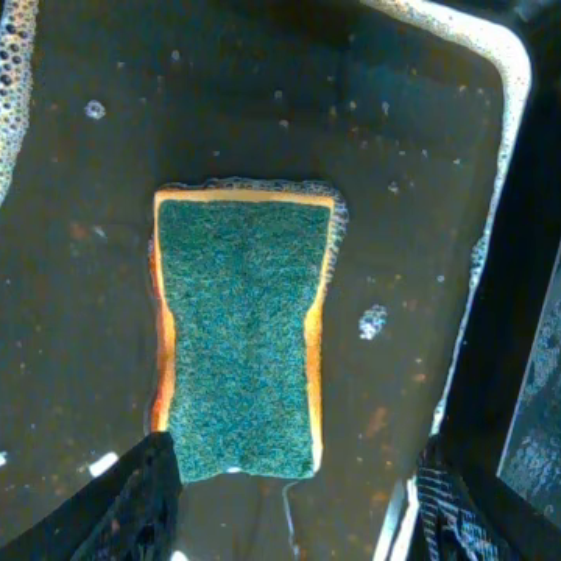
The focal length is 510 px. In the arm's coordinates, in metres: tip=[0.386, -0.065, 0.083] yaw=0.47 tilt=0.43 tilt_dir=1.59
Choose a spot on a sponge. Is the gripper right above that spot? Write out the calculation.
Sponge: pixel (248, 236)
Going straight down, the gripper lands at: (257, 380)
Offset right in the image ≈ -0.002 m
Offset up in the image ≈ 0.044 m
Image right, in the arm's axes = (cos(yaw), sin(yaw)) = (cos(0.47), sin(0.47)) = (0.892, 0.453)
Image up, in the arm's axes = (-sin(yaw), cos(yaw)) = (-0.453, 0.892)
Move = offset right · image right + offset up · image up = -0.002 · (0.892, 0.453) + 0.044 · (-0.453, 0.892) = (-0.022, 0.038) m
Target = tip + move = (0.386, -0.065) + (-0.022, 0.038) = (0.364, -0.027) m
Distance to move = √((-0.022)² + 0.038²) = 0.044 m
Lined up (within 0.02 m)? 0.044 ≥ 0.02, so no
